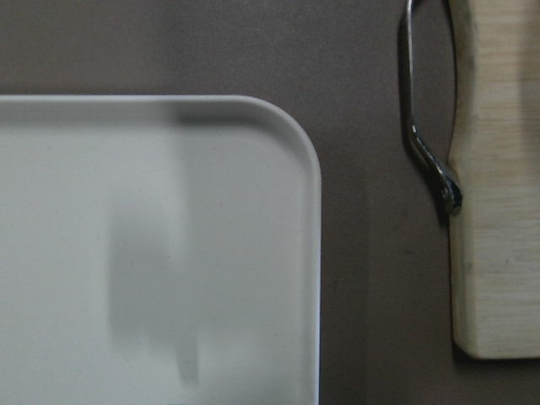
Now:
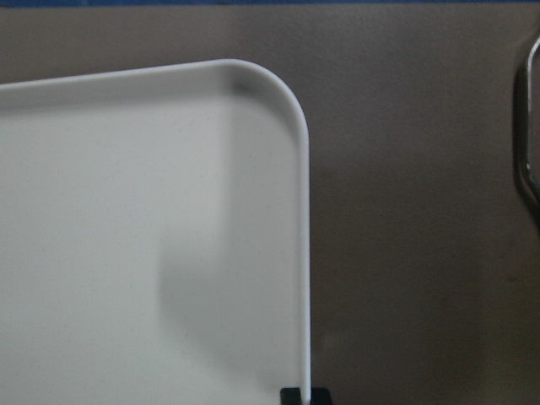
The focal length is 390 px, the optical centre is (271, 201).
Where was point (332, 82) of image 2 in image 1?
[197, 42]
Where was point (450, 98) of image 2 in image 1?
[329, 54]
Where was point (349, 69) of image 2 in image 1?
[215, 27]
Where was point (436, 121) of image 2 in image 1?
[315, 82]
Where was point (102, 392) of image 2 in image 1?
out of view
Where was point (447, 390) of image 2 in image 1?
[347, 380]
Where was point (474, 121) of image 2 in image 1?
[357, 79]
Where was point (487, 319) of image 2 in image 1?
[384, 298]
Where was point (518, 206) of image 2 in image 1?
[409, 171]
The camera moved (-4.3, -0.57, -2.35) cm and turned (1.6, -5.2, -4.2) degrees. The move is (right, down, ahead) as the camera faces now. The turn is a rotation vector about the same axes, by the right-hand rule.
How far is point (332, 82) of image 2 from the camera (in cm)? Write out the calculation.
In image 1: (197, 42)
Lens distortion: small
Corrected for the turn = (197, 42) rotated by (-1.6, 5.2, 4.2) degrees = (245, 53)
Disparity in x = 245 - 332 = -87 px
Pixels from centre = 245 - 271 = -26 px
Depth = (focal length * move right - pixels from centre * move ahead) / disparity = (390 * (-4.3) - (-26) * (-2.35)) / (-87) = (-1677 - 61.1) / (-87) = -1738.1 / (-87) = 20.0 cm
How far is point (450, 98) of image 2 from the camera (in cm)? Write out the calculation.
In image 1: (329, 54)
Lens distortion: small
Corrected for the turn = (329, 54) rotated by (-1.6, 5.2, 4.2) degrees = (375, 70)
Disparity in x = 375 - 450 = -75 px
Pixels from centre = 375 - 271 = 104 px
Depth = (focal length * move right - pixels from centre * move ahead) / disparity = (390 * (-4.3) - 104 * (-2.35)) / (-75) = (-1677 - (-244.4)) / (-75) = -1432.6 / (-75) = 19.1 cm
